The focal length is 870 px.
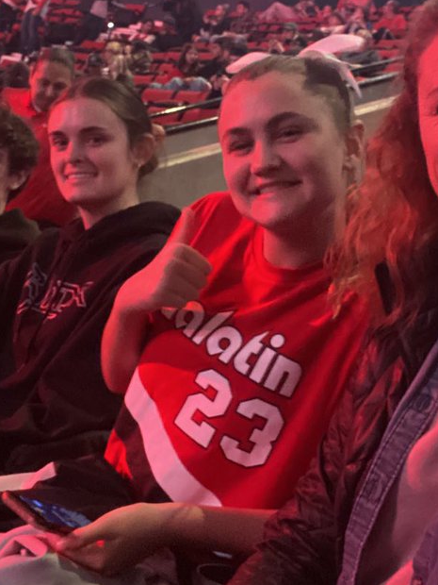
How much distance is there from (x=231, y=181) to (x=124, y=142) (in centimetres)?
59

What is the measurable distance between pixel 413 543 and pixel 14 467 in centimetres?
84

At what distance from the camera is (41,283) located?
2023mm

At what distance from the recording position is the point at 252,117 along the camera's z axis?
149 cm

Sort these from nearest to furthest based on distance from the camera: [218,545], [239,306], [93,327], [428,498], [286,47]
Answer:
[428,498] < [218,545] < [239,306] < [93,327] < [286,47]

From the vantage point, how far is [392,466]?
1069mm

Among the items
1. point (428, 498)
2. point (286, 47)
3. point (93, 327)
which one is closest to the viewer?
point (428, 498)

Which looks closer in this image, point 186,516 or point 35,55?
point 186,516

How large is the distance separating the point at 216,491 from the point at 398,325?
1.30 ft

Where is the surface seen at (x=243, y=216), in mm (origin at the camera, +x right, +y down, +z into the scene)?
(47, -145, 1652)

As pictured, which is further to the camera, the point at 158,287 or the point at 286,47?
the point at 286,47

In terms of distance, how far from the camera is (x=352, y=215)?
4.45 feet

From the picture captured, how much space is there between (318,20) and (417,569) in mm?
12916

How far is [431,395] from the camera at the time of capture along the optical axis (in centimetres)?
108

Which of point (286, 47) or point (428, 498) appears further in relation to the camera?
point (286, 47)

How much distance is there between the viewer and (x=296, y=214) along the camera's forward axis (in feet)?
4.80

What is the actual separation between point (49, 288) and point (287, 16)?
12.5 meters

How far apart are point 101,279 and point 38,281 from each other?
0.23 meters

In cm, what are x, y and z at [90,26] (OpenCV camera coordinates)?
(-197, -406, 1306)

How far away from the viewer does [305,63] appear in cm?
154

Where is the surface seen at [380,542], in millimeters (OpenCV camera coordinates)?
(193, 295, 1082)

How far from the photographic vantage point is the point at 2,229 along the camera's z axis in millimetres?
2489

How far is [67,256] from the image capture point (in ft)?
6.52
